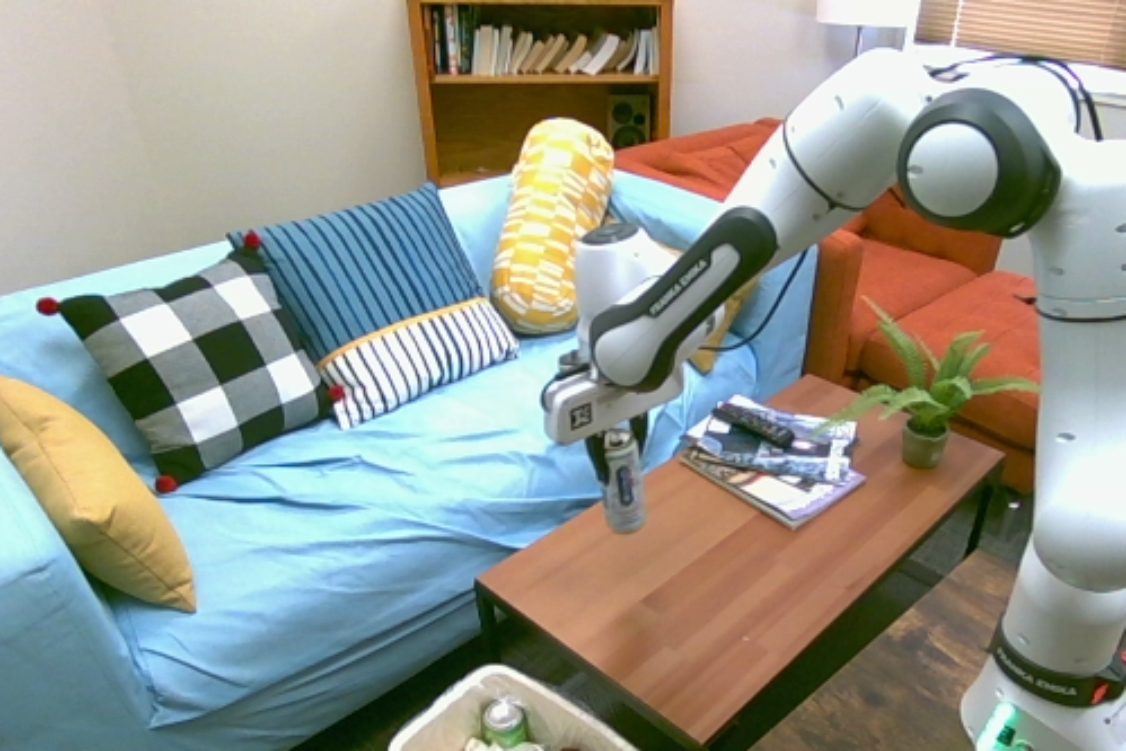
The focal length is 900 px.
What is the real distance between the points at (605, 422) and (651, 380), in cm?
20.3
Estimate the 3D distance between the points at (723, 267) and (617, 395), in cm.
32.2
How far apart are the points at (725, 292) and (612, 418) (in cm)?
32.7
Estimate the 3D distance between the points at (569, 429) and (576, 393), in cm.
5.0
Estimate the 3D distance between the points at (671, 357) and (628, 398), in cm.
21.9
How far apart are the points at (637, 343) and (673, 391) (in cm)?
26.2
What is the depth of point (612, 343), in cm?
96.4
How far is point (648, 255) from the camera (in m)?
1.024
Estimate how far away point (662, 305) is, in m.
0.919
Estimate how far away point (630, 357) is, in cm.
96.0
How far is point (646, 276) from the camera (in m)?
1.034
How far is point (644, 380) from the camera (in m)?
0.973
